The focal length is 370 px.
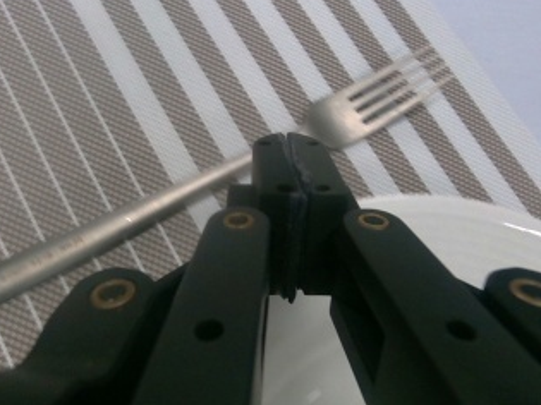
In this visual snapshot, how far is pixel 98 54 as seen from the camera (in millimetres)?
147

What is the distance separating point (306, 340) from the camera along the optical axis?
11.4 centimetres

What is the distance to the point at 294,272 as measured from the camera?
0.303 feet

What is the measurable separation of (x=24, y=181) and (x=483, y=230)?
15.8 centimetres

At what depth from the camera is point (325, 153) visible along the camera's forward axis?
0.339 ft

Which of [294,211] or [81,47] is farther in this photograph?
[81,47]

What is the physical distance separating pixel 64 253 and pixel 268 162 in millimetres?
81

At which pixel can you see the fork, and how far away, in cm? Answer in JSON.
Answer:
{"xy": [179, 201], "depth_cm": 13.7}

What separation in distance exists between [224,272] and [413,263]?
1.34 inches

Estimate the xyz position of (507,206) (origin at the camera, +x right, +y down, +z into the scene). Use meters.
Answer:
(0.100, 0.002, 0.160)

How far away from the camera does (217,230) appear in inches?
3.02

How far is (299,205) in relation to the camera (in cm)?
8.7

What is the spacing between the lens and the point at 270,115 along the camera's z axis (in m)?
0.153

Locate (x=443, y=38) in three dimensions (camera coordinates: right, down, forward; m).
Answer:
(0.082, -0.078, 0.177)

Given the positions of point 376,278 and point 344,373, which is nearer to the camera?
point 376,278

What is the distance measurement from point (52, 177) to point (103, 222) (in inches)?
1.02

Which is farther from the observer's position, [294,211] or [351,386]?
[351,386]

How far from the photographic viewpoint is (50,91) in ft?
0.460
